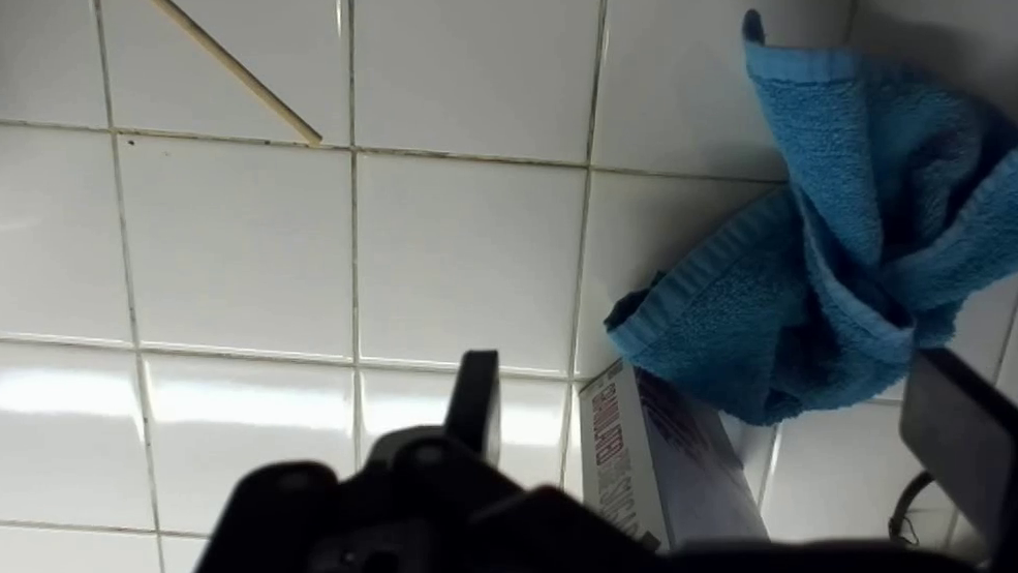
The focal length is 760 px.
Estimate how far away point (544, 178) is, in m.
0.361
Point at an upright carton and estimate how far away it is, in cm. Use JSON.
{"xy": [623, 453], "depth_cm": 29.8}
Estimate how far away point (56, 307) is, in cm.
38.3
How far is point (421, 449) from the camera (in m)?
0.115
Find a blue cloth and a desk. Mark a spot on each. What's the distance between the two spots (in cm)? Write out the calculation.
Blue cloth: pixel (850, 237), depth ≈ 30.4 cm
Desk: pixel (464, 255), depth ≈ 37.4 cm
Gap in the image plane ≈ 16.3 cm
Depth gap = 37.4 - 30.4 = 7.0 cm
Total distance = √(gap in the image plane² + depth gap²) = √(16.3² + 7.0²) = 17.7 cm
